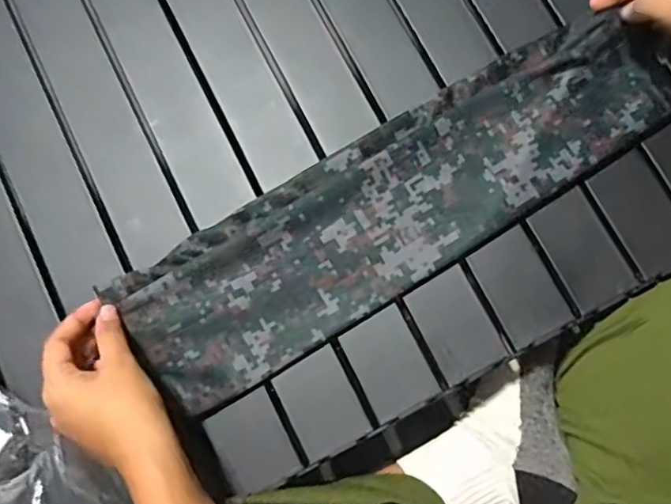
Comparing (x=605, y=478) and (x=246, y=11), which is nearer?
(x=605, y=478)

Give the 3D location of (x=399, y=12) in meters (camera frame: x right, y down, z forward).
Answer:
(0.058, -0.207, 0.530)

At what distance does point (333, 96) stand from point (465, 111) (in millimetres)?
110

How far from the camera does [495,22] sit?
0.52 m

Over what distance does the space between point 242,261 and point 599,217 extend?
0.935 ft

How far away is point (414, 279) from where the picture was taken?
470 millimetres

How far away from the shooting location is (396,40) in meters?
0.52

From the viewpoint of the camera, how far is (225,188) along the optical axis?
50.8 cm

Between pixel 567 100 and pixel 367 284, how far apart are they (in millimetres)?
218

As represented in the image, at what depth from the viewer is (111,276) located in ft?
1.63

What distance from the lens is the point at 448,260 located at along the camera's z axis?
47.0 centimetres

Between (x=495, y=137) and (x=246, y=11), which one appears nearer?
(x=495, y=137)

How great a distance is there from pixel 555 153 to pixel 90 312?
366 millimetres

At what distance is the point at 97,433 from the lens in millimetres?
404

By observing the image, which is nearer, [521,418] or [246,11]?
[521,418]

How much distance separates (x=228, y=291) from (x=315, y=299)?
66 millimetres

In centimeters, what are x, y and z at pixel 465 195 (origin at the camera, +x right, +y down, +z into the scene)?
(10.4, -4.5, 47.6)

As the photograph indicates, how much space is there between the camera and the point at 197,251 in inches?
19.22

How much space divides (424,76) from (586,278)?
21.3 cm

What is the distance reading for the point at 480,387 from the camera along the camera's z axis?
51.1cm

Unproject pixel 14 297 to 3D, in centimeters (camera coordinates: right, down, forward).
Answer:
(-24.4, 3.5, 50.4)
